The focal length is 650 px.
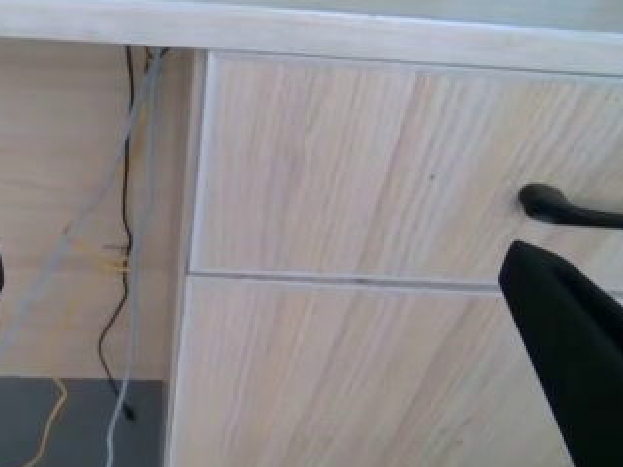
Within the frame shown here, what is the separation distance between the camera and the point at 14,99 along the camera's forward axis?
796 millimetres

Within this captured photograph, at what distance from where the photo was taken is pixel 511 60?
0.280 meters

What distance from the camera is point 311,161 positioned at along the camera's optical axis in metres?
0.297

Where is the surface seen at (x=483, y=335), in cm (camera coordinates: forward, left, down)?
(40.4, -10.1, 6.2)

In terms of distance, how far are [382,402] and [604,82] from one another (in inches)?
9.54

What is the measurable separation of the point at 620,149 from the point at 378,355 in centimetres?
17.0

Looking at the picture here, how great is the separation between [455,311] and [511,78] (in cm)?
14.8

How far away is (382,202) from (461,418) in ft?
0.720

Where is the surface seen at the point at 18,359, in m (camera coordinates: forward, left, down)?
(1.128, 0.534, 0.231)

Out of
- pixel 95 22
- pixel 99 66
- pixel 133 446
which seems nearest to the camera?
pixel 95 22

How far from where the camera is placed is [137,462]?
1086 millimetres

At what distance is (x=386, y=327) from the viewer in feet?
1.274

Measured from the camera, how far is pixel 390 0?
282 millimetres

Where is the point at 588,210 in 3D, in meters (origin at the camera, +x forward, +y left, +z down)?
(0.324, -0.125, -0.009)

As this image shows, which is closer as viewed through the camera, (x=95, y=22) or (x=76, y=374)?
(x=95, y=22)

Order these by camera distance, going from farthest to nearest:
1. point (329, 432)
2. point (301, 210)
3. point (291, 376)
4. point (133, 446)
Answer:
point (133, 446), point (329, 432), point (291, 376), point (301, 210)

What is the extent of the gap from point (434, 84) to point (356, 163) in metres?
0.047

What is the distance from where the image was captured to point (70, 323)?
1076 millimetres

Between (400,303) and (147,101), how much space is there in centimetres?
54.7

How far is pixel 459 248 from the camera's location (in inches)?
13.77

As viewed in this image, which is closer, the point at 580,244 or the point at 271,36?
the point at 271,36

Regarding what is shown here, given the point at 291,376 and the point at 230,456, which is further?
the point at 230,456

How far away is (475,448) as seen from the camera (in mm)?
503
